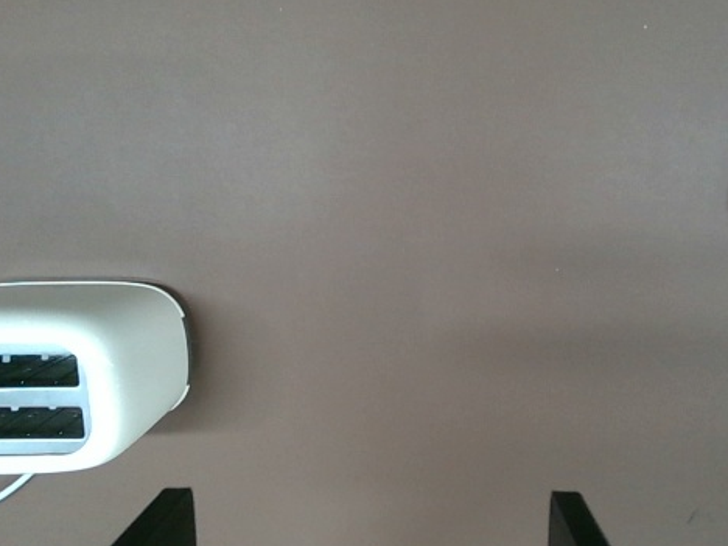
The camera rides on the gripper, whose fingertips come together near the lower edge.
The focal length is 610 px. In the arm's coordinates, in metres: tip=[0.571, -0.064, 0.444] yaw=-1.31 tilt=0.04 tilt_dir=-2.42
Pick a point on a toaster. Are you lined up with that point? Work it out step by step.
Toaster: at (47, 381)
Going straight down, the gripper lands at: (390, 304)
Error right in the image: about -0.267 m
Error up in the image: about -0.034 m
Image right, in the arm's axes = (cos(yaw), sin(yaw)) = (cos(-1.31), sin(-1.31)) = (0.258, -0.966)
Image up, in the arm's axes = (-sin(yaw), cos(yaw)) = (0.966, 0.258)
Move = error right * image right + error up * image up = -0.267 * (0.258, -0.966) + (-0.034) * (0.966, 0.258) = (-0.102, 0.249) m
New position = tip + move = (0.571, -0.064) + (-0.102, 0.249) = (0.469, 0.185) m
Length of the move = sqrt((-0.102)^2 + 0.249^2) = 0.269 m
Lined up (within 0.02 m)? 0.269 >= 0.02, so no
